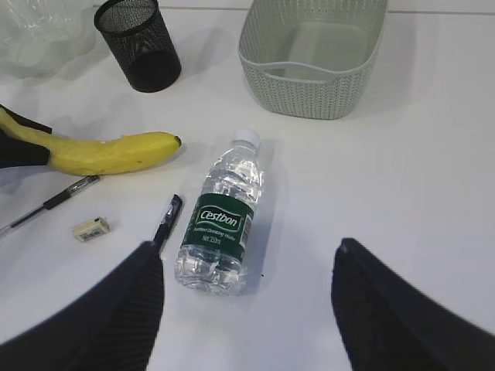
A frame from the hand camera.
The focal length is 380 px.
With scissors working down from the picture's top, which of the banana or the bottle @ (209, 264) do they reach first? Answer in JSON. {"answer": "the banana"}
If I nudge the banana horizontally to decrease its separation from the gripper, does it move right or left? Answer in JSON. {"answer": "right"}
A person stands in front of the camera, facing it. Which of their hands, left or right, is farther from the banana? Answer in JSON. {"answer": "left"}
